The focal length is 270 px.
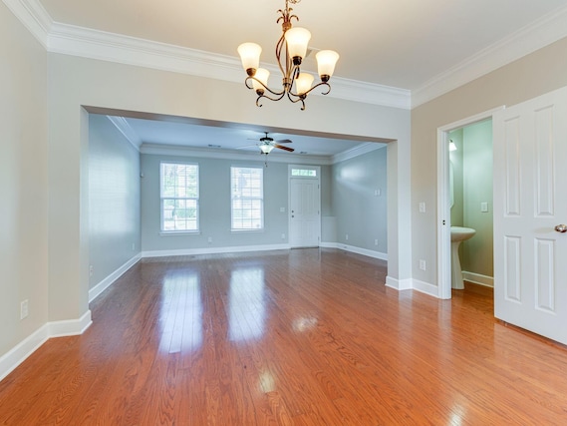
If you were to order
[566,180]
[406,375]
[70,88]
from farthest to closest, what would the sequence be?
[70,88], [566,180], [406,375]

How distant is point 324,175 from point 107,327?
6.61 metres

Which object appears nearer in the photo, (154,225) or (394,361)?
(394,361)

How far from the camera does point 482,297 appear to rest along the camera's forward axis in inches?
130

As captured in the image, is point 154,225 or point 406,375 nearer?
point 406,375

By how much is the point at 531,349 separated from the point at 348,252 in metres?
4.89

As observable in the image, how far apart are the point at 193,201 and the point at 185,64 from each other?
4.31 m

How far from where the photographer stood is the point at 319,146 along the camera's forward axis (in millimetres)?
6515

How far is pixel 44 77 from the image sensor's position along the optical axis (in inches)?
90.4

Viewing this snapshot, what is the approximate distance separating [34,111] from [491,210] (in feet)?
17.3

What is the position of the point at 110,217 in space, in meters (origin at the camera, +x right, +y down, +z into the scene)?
(-2.57, 0.07, 3.99)

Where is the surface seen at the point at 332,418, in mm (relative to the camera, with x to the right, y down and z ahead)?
(252, 1052, 1366)

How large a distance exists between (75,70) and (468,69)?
3943mm

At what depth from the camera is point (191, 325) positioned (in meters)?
2.53

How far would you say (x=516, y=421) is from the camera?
1333 millimetres

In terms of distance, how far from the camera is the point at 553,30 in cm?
221

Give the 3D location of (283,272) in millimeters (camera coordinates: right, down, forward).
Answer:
(4, 1048, 4680)

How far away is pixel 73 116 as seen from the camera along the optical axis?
2.40 m

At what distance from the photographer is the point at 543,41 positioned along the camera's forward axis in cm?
228

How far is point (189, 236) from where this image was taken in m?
6.66

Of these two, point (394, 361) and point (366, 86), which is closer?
point (394, 361)

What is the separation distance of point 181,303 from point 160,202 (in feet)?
12.9

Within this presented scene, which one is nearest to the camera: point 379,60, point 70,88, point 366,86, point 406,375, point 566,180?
point 406,375
